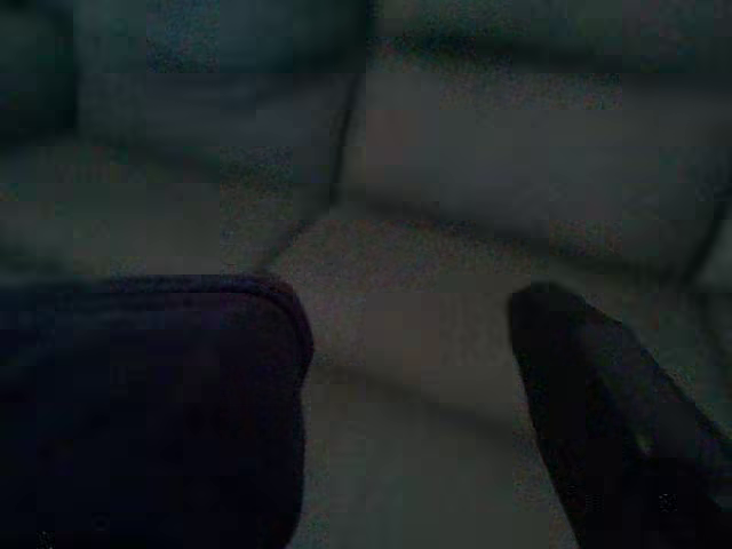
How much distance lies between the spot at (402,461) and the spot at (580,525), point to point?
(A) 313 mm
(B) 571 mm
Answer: A
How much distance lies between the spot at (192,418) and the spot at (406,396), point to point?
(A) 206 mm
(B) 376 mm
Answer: B
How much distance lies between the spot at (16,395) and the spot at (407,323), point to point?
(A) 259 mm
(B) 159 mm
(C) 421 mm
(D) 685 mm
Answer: C
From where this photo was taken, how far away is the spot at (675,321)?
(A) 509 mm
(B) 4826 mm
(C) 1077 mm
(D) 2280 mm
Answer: A
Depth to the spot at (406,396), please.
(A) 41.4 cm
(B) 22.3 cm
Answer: A
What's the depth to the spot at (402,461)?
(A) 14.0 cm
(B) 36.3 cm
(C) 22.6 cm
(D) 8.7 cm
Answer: B
